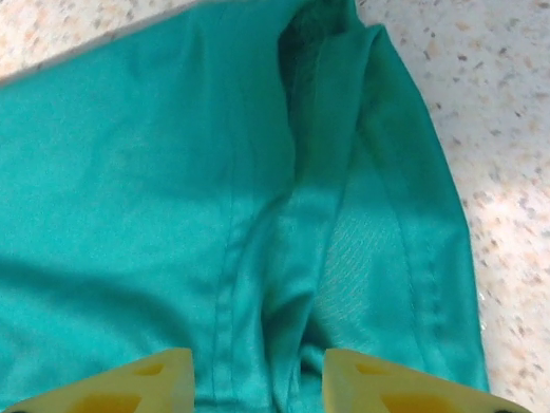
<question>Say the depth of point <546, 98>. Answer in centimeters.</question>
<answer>12 cm</answer>
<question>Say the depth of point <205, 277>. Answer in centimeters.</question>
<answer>14 cm</answer>
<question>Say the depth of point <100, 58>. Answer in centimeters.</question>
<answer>13 cm</answer>
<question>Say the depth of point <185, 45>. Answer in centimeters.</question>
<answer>12 cm</answer>
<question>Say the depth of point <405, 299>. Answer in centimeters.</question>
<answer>14 cm</answer>
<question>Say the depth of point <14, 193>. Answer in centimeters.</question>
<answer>14 cm</answer>
